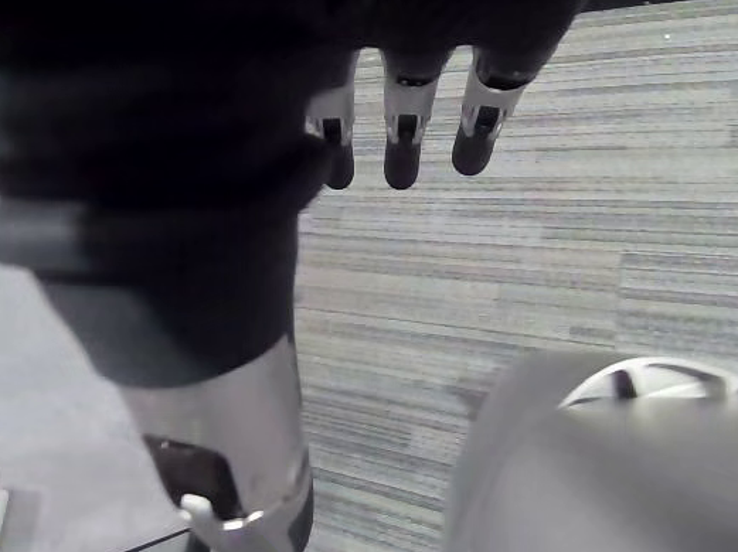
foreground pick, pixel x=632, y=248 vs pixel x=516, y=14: Pixel x=516, y=14.
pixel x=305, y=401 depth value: 74cm.
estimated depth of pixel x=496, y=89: 13cm.
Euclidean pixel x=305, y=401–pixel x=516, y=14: 74cm.
